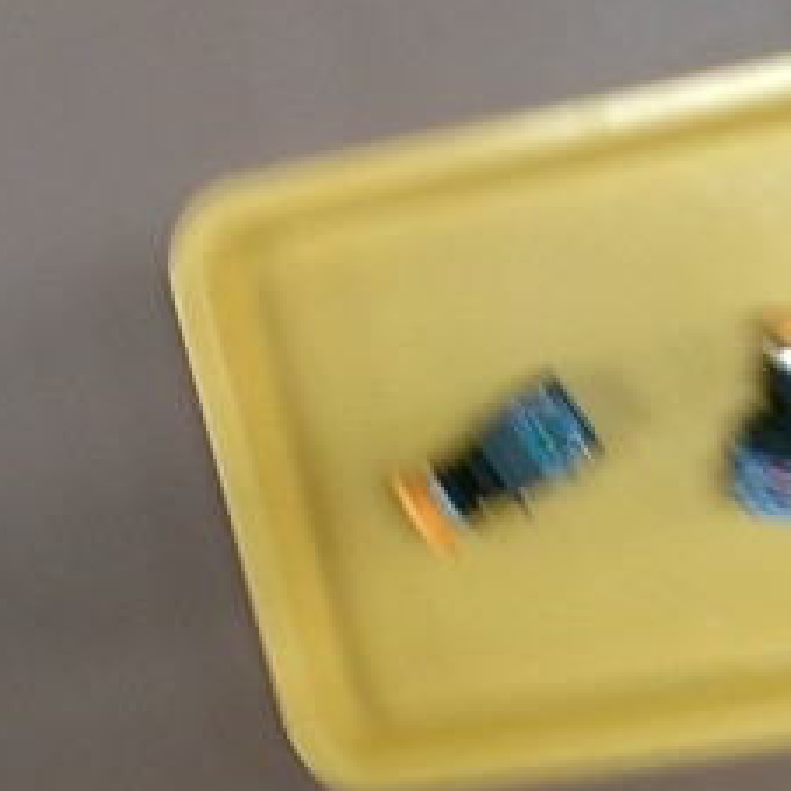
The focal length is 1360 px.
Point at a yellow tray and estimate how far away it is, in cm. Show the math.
Location: (365, 295)
Edges: (597, 101), (736, 751)
Span in the image = √((736 - 597)² + (751 - 101)²) = 665 px
Actual span ≈ 26.4 cm
Depth = focal length · actual span / span in the image = 1360 · 26.4 / 665 = 54.0 cm
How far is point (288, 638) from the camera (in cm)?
57.3
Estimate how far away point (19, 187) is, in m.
0.564
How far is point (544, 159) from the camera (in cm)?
51.5
